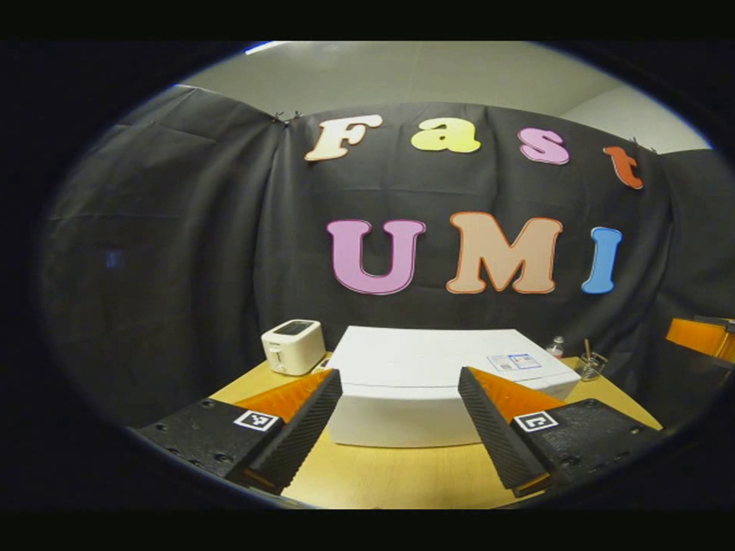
Estimate depth: the white microwave oven seen at (438, 383).
Answer:
307 mm.
Need depth of the small bottle seen at (558, 347) from the camera.
Answer:
584 mm.
depth from camera for point (393, 262)
Answer:
724 mm.
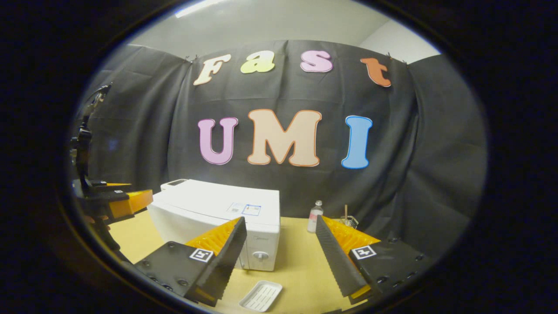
Estimate depth: point (396, 133).
Answer:
532 mm.
Need depth of the wooden table seen at (301, 257) from the camera.
Answer:
412 mm.
depth from camera for the microwave oven seen at (218, 209)
Answer:
342 mm.
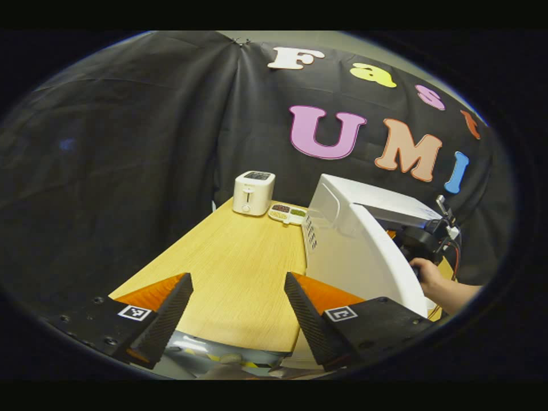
Estimate depth: point (146, 240).
Answer:
520 mm.
Need depth of point (154, 321) from the camera.
Answer:
56 mm.
depth from camera for the small white toaster seen at (253, 192)
Answer:
596 mm.
